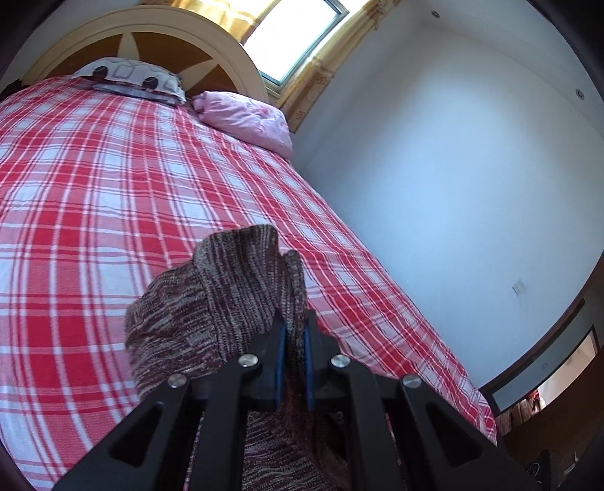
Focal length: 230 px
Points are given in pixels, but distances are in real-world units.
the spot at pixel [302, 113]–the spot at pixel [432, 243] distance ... 121.1 centimetres
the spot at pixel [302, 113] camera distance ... 140.9 centimetres
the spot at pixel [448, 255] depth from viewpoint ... 108.3 centimetres
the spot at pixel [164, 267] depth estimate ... 25.0 centimetres
